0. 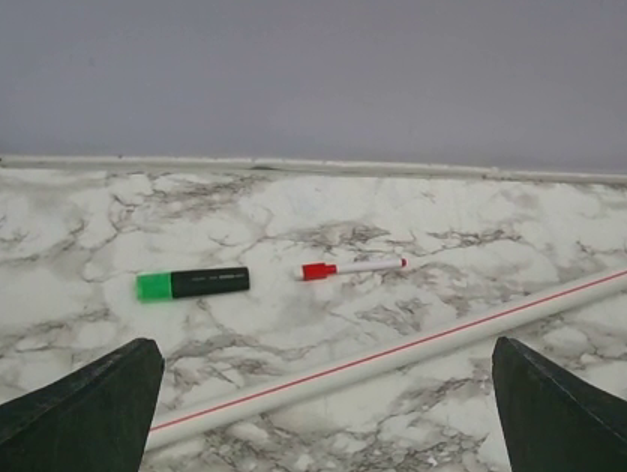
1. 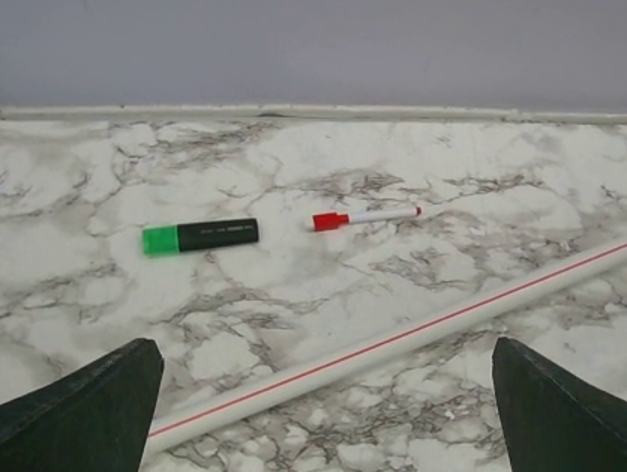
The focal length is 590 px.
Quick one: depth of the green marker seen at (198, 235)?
54.8 cm
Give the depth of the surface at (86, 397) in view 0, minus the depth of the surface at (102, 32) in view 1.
-44.5 cm
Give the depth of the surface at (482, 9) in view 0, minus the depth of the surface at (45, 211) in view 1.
-7.9 cm
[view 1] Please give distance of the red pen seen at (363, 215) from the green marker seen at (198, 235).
15.6 cm
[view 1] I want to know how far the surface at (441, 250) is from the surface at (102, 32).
36.8 cm
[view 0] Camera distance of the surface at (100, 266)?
58.5 cm
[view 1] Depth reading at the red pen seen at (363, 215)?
56.8 cm
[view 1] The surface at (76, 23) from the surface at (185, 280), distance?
24.7 cm
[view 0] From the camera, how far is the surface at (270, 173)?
65.0 cm
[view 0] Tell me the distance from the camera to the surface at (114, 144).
64.5 cm
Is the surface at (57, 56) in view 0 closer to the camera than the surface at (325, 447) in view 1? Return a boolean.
false
